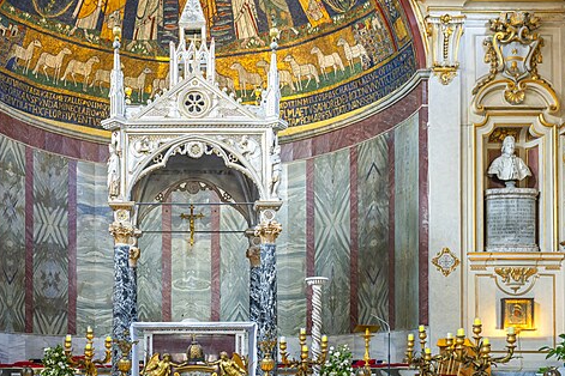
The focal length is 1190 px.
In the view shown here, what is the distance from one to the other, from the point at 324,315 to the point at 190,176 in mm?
4508

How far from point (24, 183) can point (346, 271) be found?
23.9ft

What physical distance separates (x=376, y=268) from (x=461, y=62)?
4.93 meters

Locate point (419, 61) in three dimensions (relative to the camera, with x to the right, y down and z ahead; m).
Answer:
(2.64, -2.45, 23.31)

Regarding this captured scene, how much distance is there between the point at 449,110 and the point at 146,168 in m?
5.87

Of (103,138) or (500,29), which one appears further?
(103,138)

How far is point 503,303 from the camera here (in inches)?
890

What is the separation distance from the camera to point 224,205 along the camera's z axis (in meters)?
27.1

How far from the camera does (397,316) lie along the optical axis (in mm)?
24299

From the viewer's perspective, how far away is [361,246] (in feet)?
85.0

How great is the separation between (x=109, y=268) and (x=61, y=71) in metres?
4.71

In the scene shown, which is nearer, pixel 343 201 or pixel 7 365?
pixel 7 365

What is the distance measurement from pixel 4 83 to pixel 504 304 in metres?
11.3

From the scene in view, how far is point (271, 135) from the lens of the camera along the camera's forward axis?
22.0m

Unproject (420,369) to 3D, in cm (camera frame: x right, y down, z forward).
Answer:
(224, 296, 1977)

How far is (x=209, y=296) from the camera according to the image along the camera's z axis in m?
27.7

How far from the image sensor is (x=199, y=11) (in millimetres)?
23584

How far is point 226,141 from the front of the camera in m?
22.1

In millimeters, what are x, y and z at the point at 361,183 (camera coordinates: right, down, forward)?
(1698, -94, 25955)

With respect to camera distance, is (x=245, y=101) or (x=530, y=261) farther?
(x=245, y=101)

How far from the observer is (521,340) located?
2247cm
